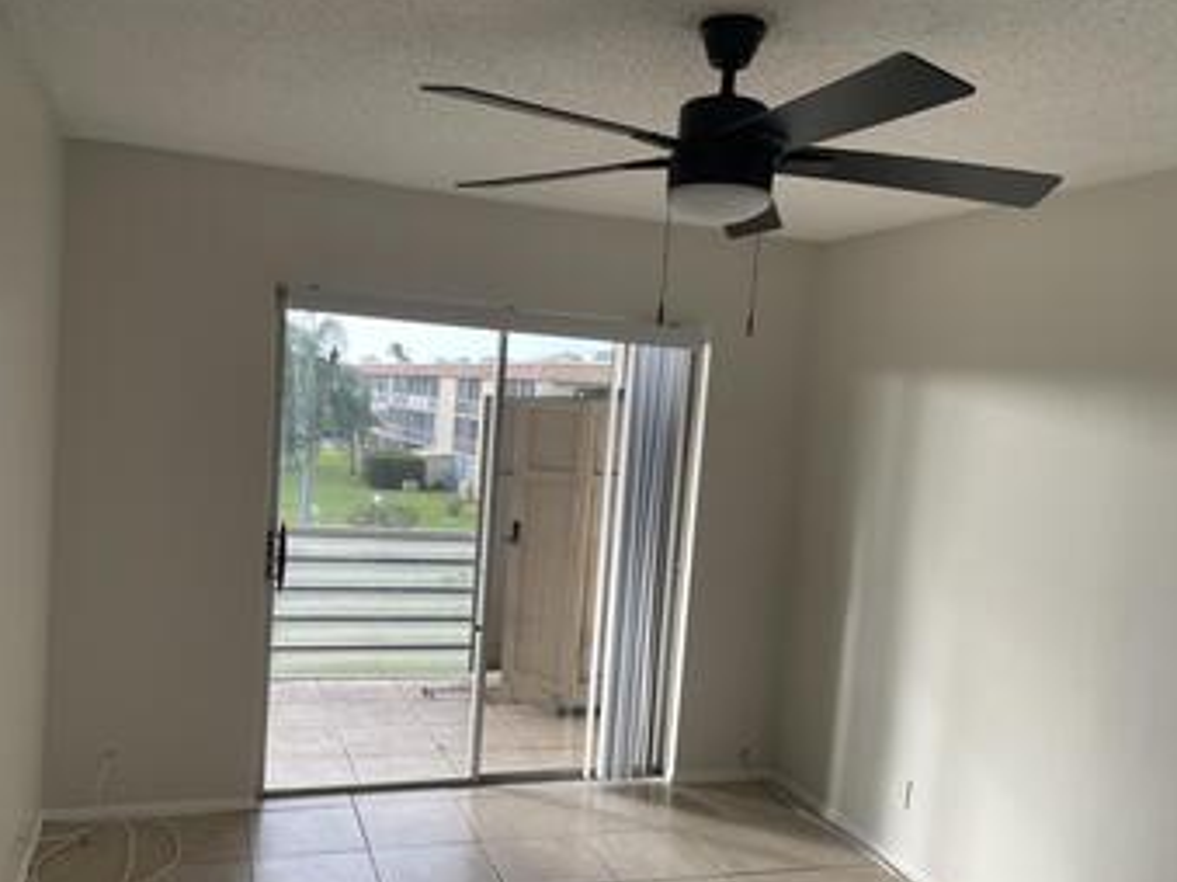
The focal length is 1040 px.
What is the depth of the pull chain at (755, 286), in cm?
219.5
